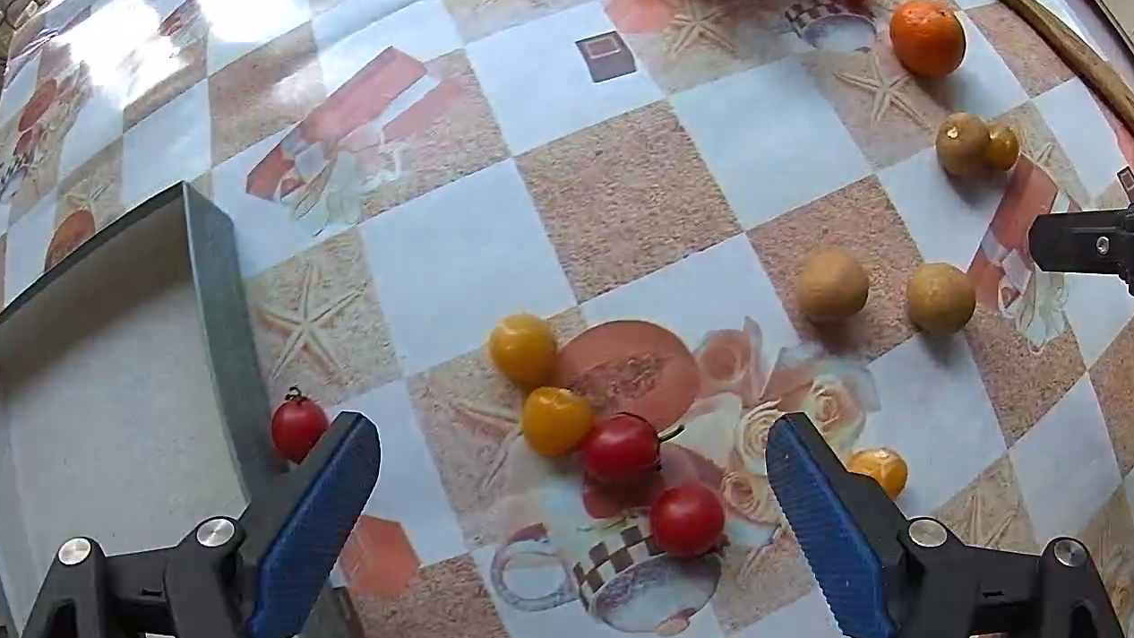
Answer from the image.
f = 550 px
> Would moving the red tomato near (689, 518) a bit to the right, as the camera sees it, bring it sideways closer to the tan fruit near (937, 296)?
Yes.
> If the yellow tomato near (554, 413) were nudged slightly to the left in the image, would the gap between it and the tan fruit near (937, 296) in the photo shrink?
No.
> If a horizontal line sweeps up the photo from its bottom edge, which would it touch first, the yellow tomato near (554, 413) or the red tomato near (689, 518)?
The red tomato.
